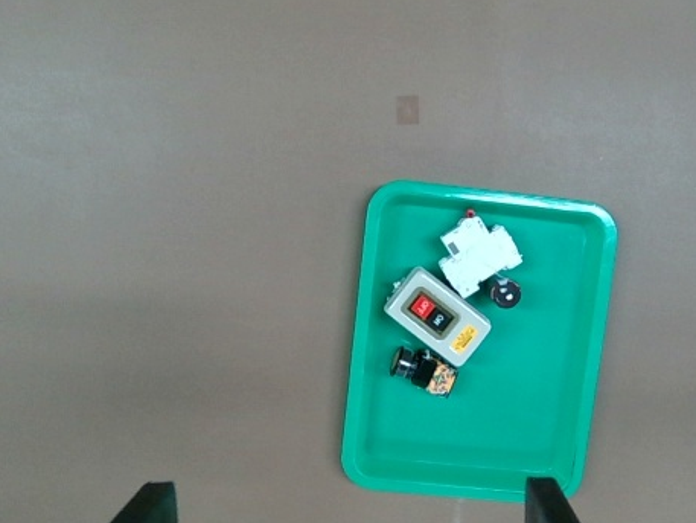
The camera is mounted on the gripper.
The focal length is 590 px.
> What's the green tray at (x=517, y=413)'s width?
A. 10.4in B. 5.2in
A
